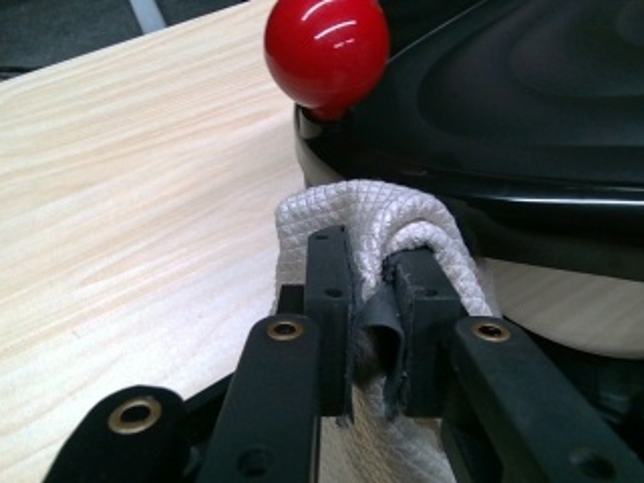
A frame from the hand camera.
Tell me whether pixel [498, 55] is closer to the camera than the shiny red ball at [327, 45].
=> Nope
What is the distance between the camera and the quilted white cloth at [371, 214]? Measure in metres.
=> 0.098m
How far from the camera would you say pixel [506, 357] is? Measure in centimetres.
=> 6.5cm
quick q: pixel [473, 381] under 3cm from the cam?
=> Nope
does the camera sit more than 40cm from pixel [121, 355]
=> Nope
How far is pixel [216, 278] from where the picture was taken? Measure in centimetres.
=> 23.0cm
